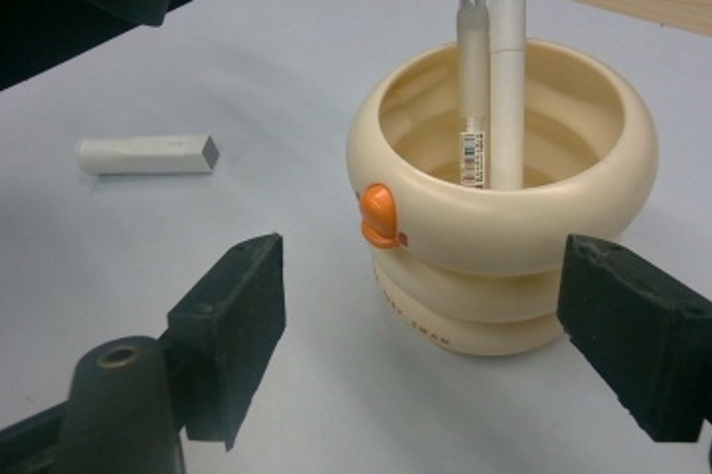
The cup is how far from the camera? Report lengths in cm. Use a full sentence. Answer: The estimated depth of the cup from the camera is 11.6 centimetres.
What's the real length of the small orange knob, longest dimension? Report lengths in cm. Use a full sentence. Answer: The true length of the small orange knob, not its pixel size, is 2.0 centimetres.
